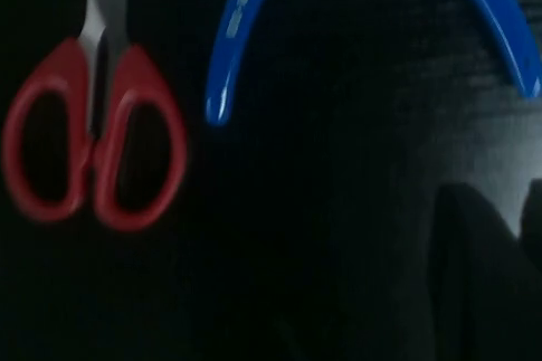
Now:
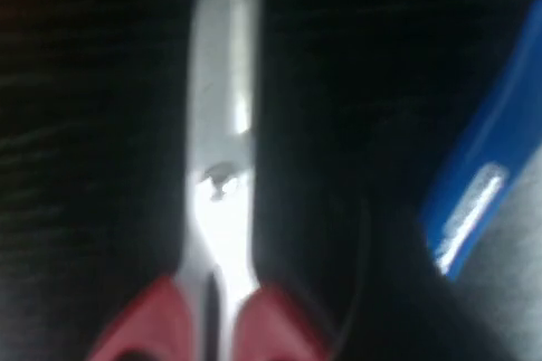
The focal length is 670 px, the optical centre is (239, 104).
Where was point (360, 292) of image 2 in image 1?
on the gripper
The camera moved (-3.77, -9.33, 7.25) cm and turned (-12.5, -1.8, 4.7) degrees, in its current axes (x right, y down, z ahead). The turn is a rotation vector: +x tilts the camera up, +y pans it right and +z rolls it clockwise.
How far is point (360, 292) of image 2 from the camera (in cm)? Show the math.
Same point in image 1: it moves with the camera, so can't triangulate
Estimated depth ≈ 7.9 cm
